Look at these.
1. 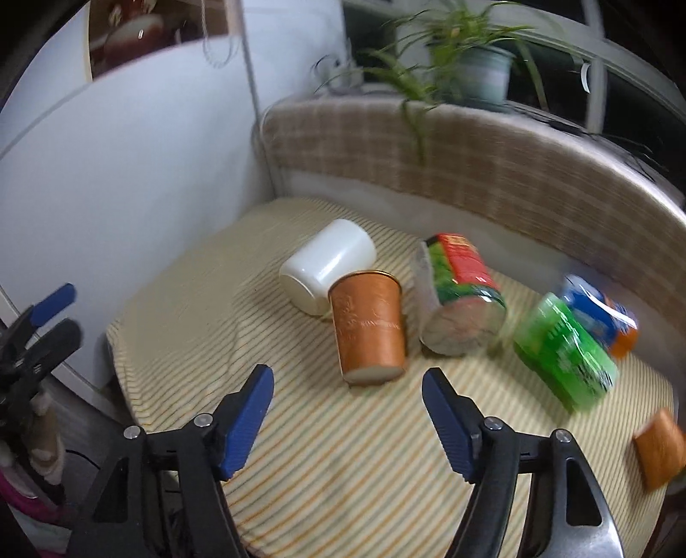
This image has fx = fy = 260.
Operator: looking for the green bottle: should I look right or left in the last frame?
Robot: right
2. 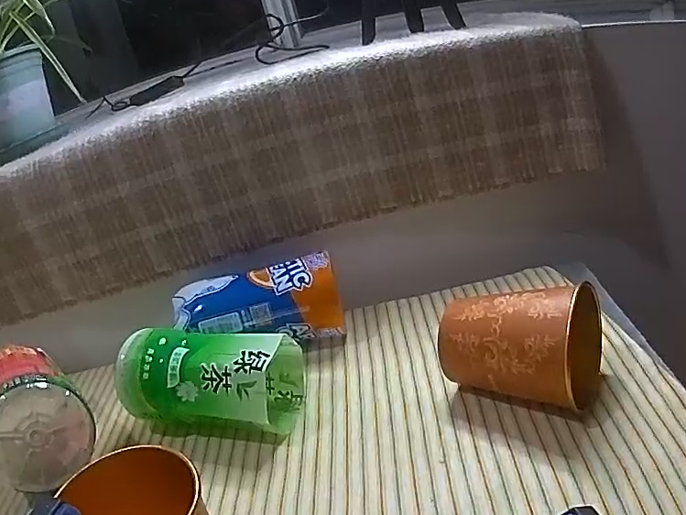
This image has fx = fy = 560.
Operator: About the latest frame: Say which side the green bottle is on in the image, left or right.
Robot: left
